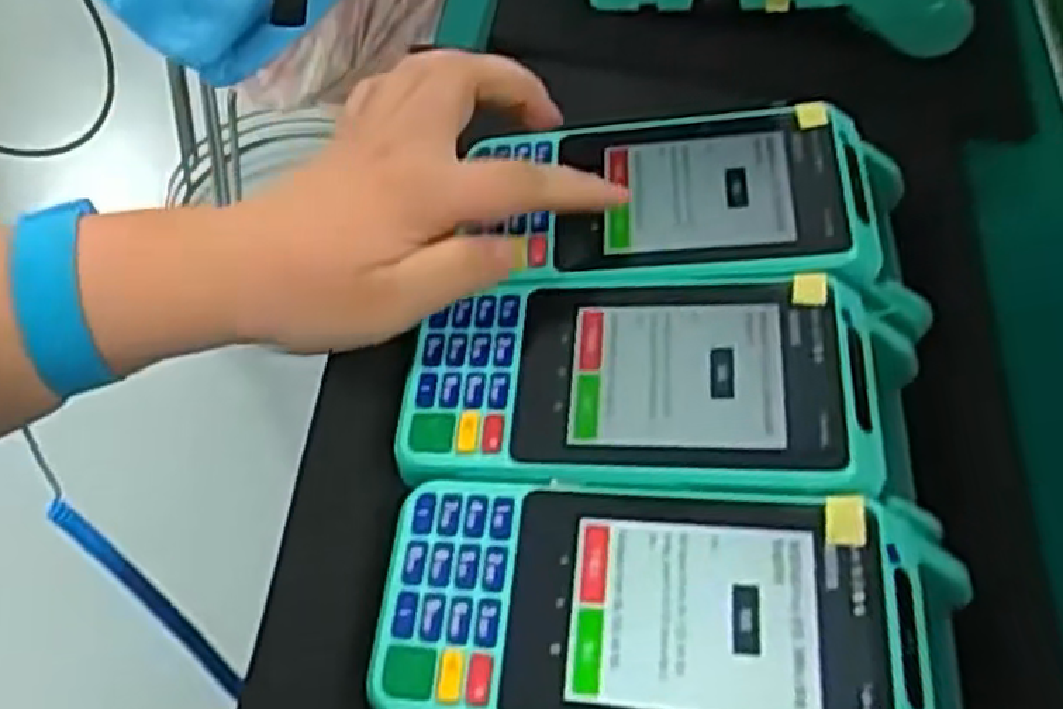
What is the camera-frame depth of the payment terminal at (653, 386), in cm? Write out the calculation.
Edge pixels: (409, 379), (909, 386)
Physical size across the line of sight ≈ 16.7 cm
Apparent size = √((909 − 409)² + (386 − 379)²) = 500 px
Focal length ≈ 1050 px
Depth = focal length × physical size ÷ apparent size = 1050 × 16.7 ÷ 500 = 35.1 cm
